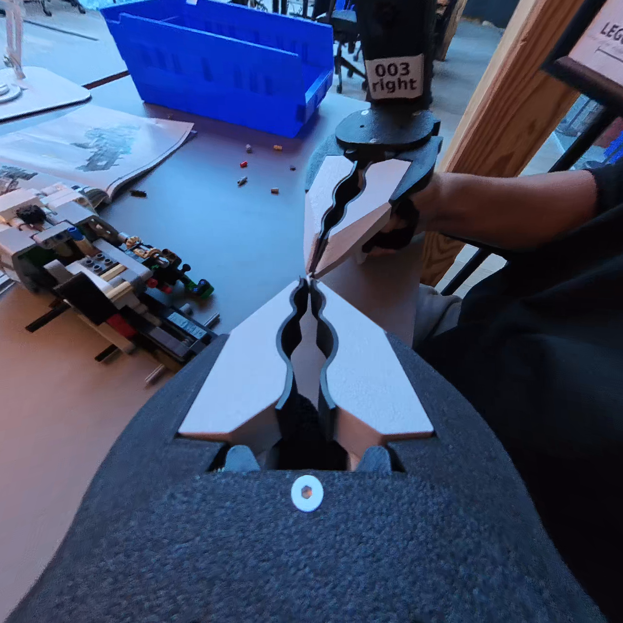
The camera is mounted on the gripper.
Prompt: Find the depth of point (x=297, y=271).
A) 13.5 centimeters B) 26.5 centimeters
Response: B

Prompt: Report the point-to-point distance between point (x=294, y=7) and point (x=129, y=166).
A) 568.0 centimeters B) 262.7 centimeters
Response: A

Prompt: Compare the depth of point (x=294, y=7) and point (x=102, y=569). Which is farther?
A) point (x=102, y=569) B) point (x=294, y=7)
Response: B

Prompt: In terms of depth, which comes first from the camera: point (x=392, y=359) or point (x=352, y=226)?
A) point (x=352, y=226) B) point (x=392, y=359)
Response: B

